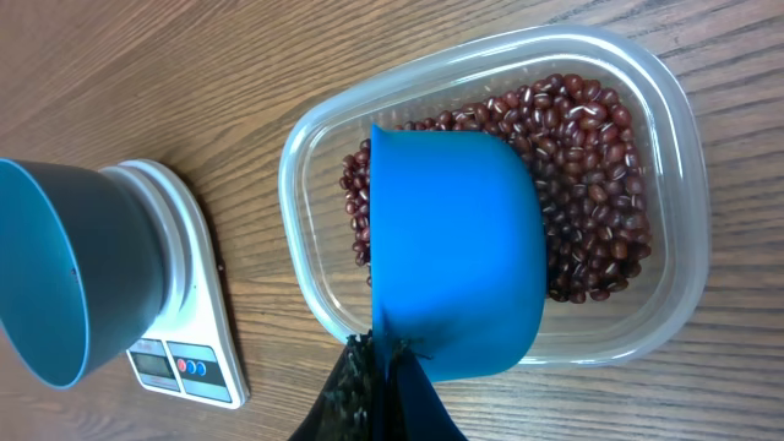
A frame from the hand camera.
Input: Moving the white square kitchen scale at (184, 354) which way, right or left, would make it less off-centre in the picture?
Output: right
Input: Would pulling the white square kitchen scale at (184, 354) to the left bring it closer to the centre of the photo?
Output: no
